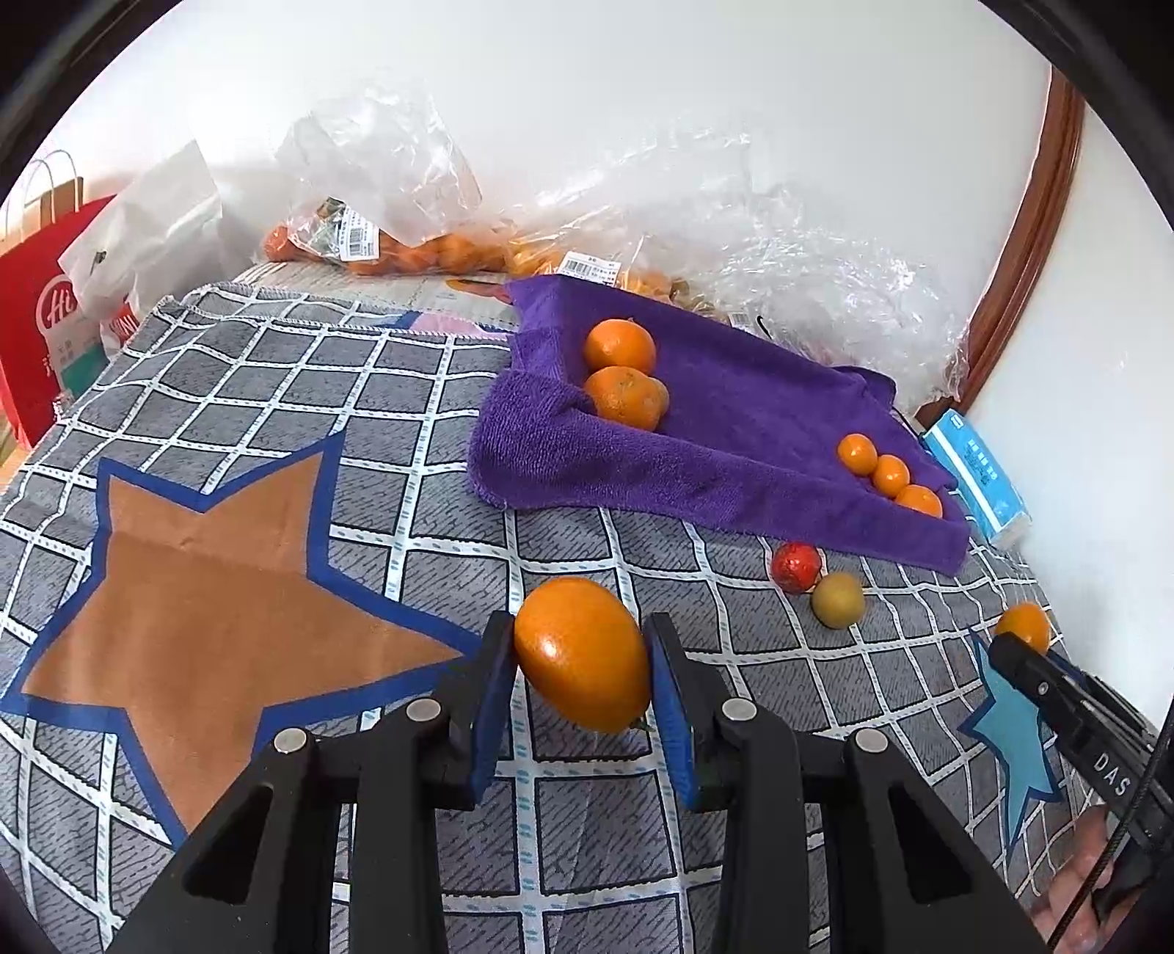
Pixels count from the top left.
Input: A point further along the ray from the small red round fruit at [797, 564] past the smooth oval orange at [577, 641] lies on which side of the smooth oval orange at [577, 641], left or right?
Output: left
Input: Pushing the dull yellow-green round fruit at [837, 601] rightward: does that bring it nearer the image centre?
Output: no
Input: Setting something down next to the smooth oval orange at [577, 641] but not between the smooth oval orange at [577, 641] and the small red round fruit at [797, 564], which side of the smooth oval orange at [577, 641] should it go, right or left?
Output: left
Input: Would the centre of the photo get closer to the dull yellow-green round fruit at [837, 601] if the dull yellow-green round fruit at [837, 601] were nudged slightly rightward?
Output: no
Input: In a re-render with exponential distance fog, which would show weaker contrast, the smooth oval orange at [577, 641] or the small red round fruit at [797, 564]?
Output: the small red round fruit
